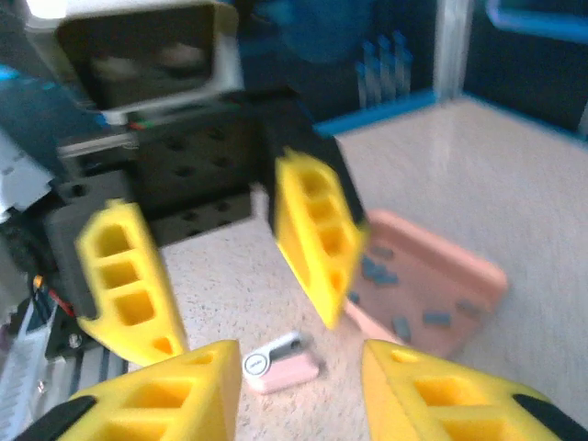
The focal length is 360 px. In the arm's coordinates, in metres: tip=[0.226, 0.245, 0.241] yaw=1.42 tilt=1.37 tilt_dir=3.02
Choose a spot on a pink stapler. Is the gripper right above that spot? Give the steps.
Pink stapler: pixel (281, 360)
Where the gripper would land: below the picture
Gap right in the picture ≈ -0.049 m
Gap up in the picture ≈ 0.130 m
Picture right, in the arm's axes = (cos(yaw), sin(yaw)) = (cos(1.42), sin(1.42)) = (0.150, 0.989)
Picture up, in the arm's axes = (-sin(yaw), cos(yaw)) = (-0.989, 0.150)
Move = gap right * picture right + gap up * picture up = -0.049 * (0.150, 0.989) + 0.130 * (-0.989, 0.150) = (-0.136, -0.029) m
New position = tip + move = (0.226, 0.245) + (-0.136, -0.029) = (0.090, 0.216) m
Distance to move = sqrt((-0.136)^2 + (-0.029)^2) = 0.139 m
Lined up (within 0.02 m)? 0.139 >= 0.02, so no
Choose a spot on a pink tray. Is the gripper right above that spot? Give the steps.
Pink tray: pixel (478, 276)
Where the gripper would land: below the picture
Gap right in the picture ≈ 0.151 m
Gap up in the picture ≈ 0.202 m
Picture right, in the arm's axes = (cos(yaw), sin(yaw)) = (cos(1.42), sin(1.42)) = (0.150, 0.989)
Picture up, in the arm's axes = (-sin(yaw), cos(yaw)) = (-0.989, 0.150)
Move = gap right * picture right + gap up * picture up = 0.151 * (0.150, 0.989) + 0.202 * (-0.989, 0.150) = (-0.177, 0.180) m
New position = tip + move = (0.226, 0.245) + (-0.177, 0.180) = (0.049, 0.425) m
Distance to move = sqrt((-0.177)^2 + 0.180^2) = 0.252 m
Lined up (within 0.02 m)? 0.252 >= 0.02, so no
